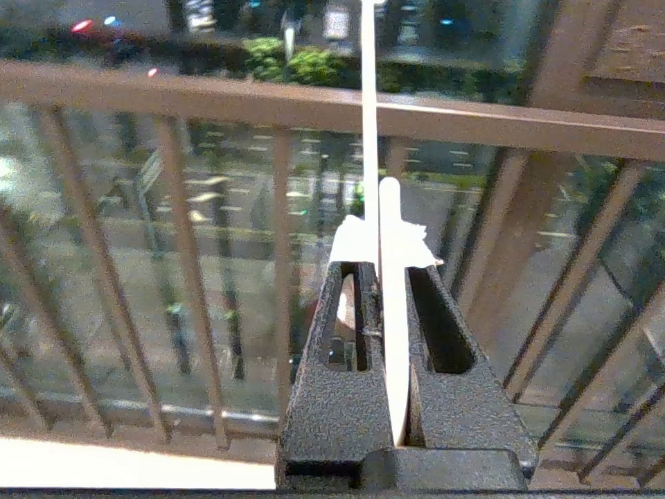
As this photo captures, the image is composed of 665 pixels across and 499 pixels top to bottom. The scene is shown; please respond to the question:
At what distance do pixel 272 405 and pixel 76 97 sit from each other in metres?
0.681

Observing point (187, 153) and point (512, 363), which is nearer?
point (187, 153)

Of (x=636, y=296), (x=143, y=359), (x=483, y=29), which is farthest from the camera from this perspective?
(x=143, y=359)

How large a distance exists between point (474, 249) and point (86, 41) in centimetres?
46.8

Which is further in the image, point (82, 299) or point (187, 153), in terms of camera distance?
point (82, 299)

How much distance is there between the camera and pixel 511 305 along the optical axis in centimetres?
63.1

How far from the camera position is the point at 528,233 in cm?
53.7

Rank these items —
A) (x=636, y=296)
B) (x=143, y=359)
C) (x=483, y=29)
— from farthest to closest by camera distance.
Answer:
(x=143, y=359), (x=636, y=296), (x=483, y=29)

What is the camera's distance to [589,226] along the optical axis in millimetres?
514

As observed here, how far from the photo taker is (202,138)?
0.501 meters

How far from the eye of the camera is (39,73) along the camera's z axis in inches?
15.82

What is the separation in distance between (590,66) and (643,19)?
0.161 feet

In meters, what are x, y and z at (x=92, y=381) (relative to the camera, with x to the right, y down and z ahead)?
(-0.478, 0.263, 0.893)

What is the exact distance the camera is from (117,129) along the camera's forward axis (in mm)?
505

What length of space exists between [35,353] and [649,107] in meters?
1.011

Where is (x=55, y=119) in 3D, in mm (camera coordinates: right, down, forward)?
(-295, -139, 478)

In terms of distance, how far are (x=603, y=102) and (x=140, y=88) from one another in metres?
0.428

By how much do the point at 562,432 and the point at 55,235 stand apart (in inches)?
35.69

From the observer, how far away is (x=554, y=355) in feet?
2.279

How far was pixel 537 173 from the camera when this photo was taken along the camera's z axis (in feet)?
1.565

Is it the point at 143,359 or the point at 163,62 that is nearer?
the point at 163,62

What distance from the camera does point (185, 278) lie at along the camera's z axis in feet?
2.173

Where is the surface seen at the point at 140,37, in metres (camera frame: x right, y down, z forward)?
(-0.182, -0.202, 0.426)
